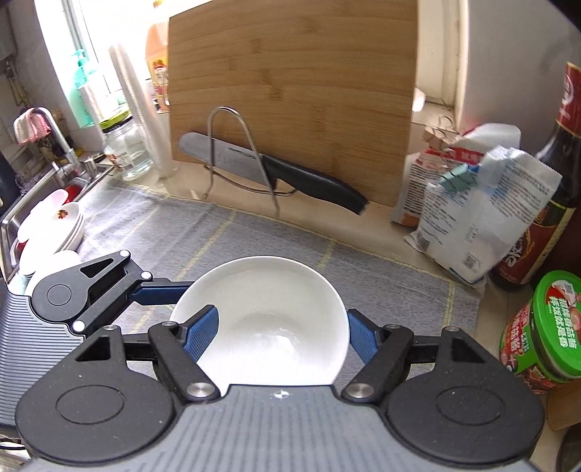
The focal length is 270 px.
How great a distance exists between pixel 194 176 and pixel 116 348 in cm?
44.1

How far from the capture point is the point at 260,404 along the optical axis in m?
0.052

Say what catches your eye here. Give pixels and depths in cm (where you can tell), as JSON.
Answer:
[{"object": "bowl", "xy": [276, 320], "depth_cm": 16.2}, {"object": "knife", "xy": [290, 174], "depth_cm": 28.7}, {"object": "green-lidded jar", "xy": [545, 326]}, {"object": "bamboo board", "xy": [290, 90], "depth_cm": 25.7}]

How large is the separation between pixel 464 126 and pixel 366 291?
225 millimetres

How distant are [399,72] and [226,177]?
323 mm

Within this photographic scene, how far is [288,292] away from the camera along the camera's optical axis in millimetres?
163

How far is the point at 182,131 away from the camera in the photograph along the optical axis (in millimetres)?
367

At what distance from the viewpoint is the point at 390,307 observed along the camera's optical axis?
243 millimetres

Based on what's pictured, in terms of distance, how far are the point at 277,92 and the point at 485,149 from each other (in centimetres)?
23.3

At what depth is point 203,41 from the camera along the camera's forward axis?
273 mm

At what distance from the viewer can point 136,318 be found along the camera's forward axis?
0.918ft

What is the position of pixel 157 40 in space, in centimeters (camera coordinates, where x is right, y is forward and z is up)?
(-22.8, 34.6, 38.3)

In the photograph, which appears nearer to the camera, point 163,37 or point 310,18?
point 310,18

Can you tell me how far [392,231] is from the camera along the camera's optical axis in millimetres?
307

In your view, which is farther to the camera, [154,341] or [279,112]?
[279,112]

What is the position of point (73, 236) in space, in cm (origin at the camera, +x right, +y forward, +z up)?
(-35.5, 36.1, 2.1)

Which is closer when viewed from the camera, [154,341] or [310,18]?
[154,341]

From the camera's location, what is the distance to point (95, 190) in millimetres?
525
